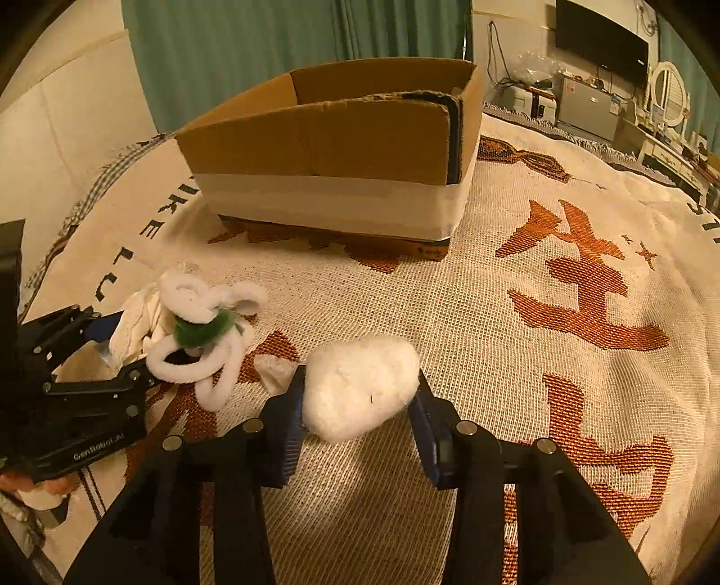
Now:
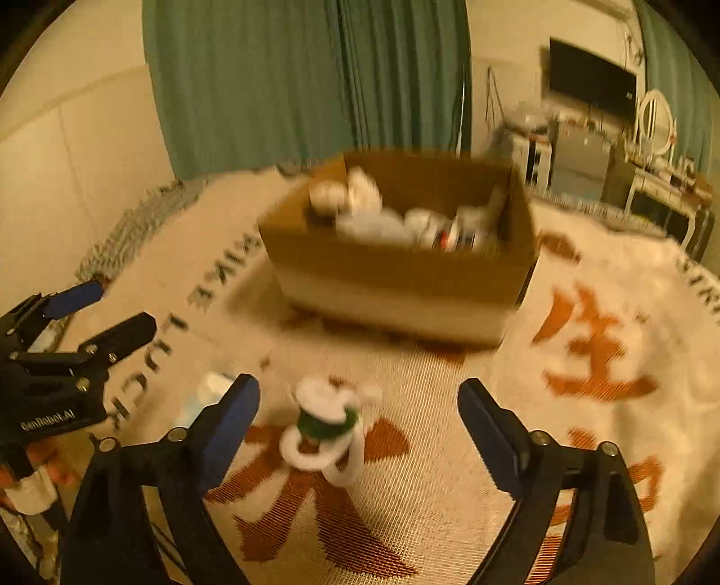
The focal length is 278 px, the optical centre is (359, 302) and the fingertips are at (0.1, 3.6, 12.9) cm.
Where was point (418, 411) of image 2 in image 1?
[322, 323]
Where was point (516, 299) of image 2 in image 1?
[447, 173]
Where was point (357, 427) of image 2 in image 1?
[235, 334]
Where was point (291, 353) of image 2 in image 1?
[211, 267]
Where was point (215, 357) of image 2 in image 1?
[147, 280]
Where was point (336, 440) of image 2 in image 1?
[213, 349]
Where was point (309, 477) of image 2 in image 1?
[190, 396]
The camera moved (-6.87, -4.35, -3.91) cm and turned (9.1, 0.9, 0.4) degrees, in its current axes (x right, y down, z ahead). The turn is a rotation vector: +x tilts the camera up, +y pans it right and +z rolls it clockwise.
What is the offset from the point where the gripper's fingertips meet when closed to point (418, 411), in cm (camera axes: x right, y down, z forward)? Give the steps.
Match in image 1: (322, 323)
Lens distortion: small
Without the rotation = (322, 323) rotated by (-9.1, -0.9, -0.4) degrees = (317, 369)
Parallax in x = 317 - 418 = -101 px
Pixels from centre = 317 - 359 = -42 px
Depth = (focal length * move right - pixels from centre * move ahead) / parallax = (278 * (-6.87) - (-42) * (-3.91)) / (-101) = (-1909.86 - 164.22) / (-101) = -2074.08 / (-101) = 20.5 cm
Right of the camera ≈ 4.7 cm
Down from the camera ≈ 8.7 cm
From the fingertips = (right, down, depth) - fingertips = (4.7, 8.7, 20.5) - (0.1, 3.6, 12.9) = (4.6, 5.1, 7.6) cm
Between the fingers? no
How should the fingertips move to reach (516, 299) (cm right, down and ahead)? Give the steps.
Match in image 1: (447, 173)
Lens distortion: too large to triangulate
Estimated depth ≈ 17.2 cm
Right of the camera ≈ 10.9 cm
Down from the camera ≈ -0.1 cm
From the fingertips = (right, down, depth) - fingertips = (10.9, -0.1, 17.2) - (0.1, 3.6, 12.9) = (10.8, -3.7, 4.3) cm
Between the fingers? no
